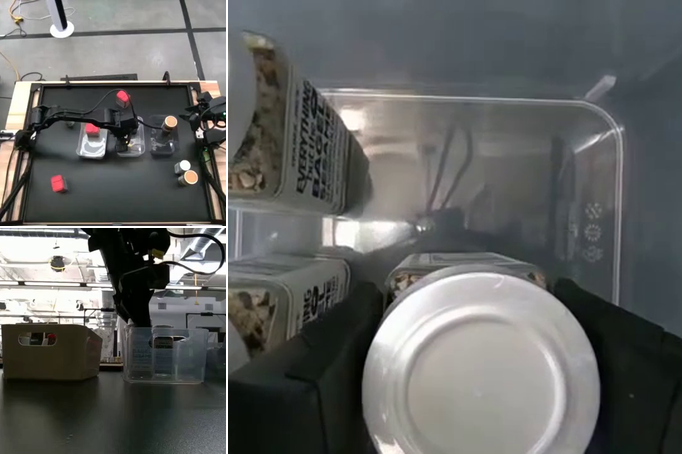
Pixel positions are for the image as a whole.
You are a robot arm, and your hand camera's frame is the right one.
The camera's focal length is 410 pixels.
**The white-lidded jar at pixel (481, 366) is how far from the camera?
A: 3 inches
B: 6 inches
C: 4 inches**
A

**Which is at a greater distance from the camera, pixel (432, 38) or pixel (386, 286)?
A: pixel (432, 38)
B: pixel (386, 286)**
A

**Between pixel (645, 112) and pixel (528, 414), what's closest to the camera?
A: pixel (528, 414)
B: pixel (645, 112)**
A

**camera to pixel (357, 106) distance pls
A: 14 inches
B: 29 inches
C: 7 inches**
C

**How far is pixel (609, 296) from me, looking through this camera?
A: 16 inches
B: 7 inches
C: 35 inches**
B

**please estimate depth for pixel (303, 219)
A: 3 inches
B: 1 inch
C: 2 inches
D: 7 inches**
D

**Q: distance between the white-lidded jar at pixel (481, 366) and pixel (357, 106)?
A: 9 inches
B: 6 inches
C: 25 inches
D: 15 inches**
B

